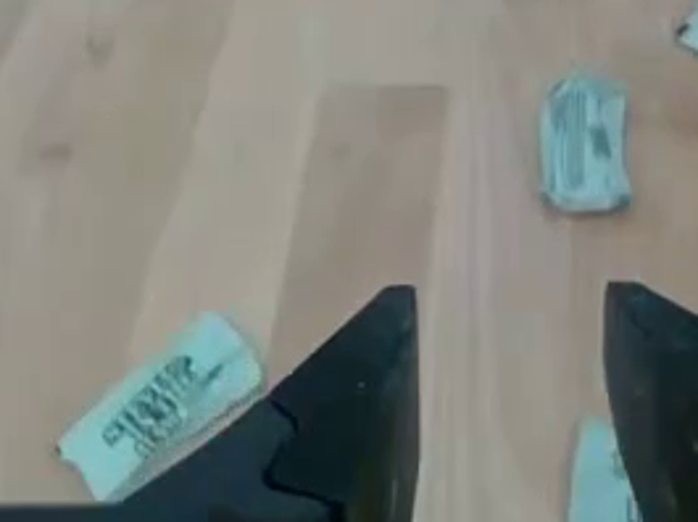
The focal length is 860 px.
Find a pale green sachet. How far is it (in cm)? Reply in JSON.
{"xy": [183, 391], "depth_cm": 26.2}
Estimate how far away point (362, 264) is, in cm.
28.3
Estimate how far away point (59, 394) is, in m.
0.270
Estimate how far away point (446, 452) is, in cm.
24.6
